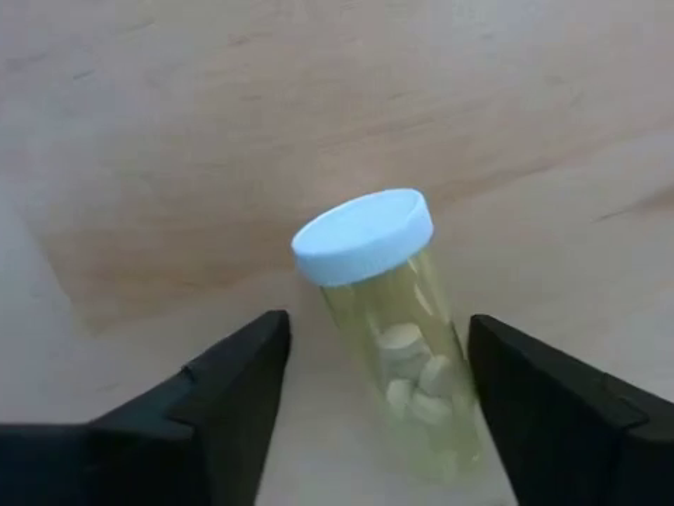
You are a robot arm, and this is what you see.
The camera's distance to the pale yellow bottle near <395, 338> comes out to 9.3 cm.
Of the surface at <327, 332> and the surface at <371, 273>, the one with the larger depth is the surface at <327, 332>.
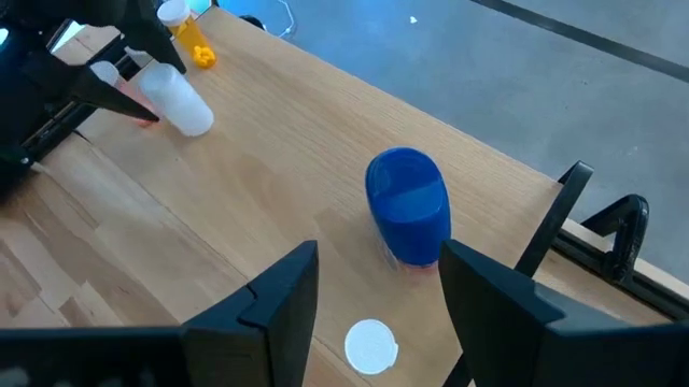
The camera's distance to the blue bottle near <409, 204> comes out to 17.3 cm.
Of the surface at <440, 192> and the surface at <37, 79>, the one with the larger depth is the surface at <37, 79>.
